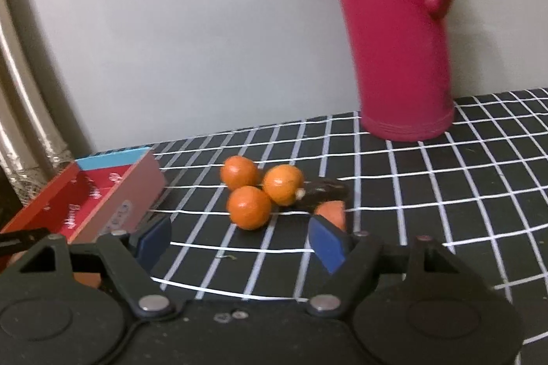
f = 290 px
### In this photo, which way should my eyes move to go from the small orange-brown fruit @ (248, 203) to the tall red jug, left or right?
right

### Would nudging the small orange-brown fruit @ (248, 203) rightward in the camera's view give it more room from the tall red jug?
no

